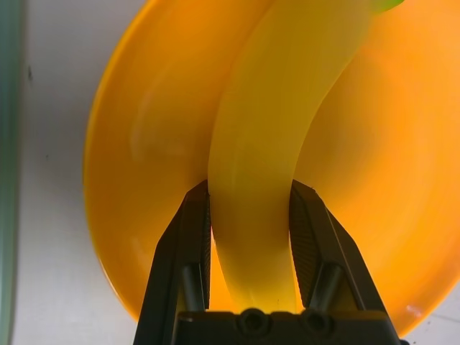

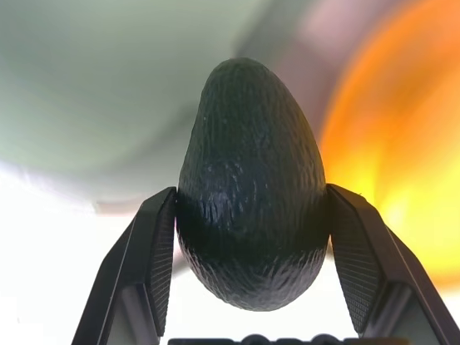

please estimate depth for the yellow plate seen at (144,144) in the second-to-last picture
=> 11.1 centimetres
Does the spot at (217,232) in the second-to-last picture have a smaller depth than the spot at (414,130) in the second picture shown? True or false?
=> True
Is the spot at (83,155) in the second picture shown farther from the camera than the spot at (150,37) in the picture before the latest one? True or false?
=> True
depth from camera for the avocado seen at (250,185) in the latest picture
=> 11.2 centimetres
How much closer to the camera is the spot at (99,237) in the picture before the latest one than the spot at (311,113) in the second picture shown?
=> 8.8 centimetres
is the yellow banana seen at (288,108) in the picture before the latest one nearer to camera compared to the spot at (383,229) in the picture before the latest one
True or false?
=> True
